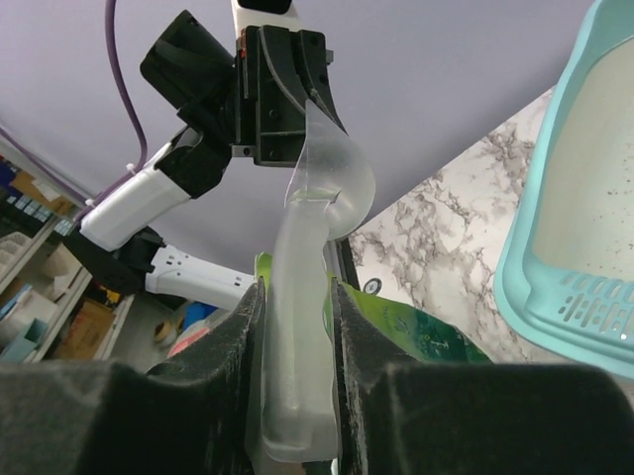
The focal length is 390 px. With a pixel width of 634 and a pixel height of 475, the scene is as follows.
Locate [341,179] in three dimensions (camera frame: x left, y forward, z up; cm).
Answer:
(-1.0, 18.9, 2.9)

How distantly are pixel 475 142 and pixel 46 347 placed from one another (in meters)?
2.191

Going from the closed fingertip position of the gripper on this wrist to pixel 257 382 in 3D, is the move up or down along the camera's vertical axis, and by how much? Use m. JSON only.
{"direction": "down", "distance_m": 0.017}

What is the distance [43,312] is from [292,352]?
2438 millimetres

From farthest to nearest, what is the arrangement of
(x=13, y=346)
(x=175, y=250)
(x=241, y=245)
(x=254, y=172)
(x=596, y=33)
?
(x=13, y=346)
(x=241, y=245)
(x=254, y=172)
(x=175, y=250)
(x=596, y=33)

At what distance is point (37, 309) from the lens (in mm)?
2025

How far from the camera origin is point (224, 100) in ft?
1.187

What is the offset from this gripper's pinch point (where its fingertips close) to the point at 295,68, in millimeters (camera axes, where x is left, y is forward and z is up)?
(12, 140, 147)

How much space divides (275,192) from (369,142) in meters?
0.221

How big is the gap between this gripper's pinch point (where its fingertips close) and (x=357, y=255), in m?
0.655

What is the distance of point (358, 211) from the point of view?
18.8cm

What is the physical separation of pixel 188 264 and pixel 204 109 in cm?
28.6

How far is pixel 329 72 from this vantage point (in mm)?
692

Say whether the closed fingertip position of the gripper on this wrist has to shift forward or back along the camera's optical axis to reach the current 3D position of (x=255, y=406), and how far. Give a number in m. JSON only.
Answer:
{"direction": "back", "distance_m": 0.052}

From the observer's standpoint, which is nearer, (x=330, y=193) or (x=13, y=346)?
(x=330, y=193)

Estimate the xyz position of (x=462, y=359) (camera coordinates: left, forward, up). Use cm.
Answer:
(-14.8, 40.0, -12.4)

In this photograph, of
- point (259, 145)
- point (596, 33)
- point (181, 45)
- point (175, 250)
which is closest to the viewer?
point (259, 145)

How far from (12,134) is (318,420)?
0.866m

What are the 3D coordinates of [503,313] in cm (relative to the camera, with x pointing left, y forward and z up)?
(-19.1, 40.1, -7.6)

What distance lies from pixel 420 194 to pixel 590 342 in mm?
491

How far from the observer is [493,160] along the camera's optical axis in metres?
0.693

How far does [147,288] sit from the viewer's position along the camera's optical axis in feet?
1.853

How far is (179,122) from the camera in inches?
28.25

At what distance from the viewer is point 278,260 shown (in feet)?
0.479

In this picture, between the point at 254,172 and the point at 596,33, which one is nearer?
the point at 596,33

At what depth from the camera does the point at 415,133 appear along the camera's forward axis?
0.772m

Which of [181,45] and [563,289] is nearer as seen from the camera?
[181,45]
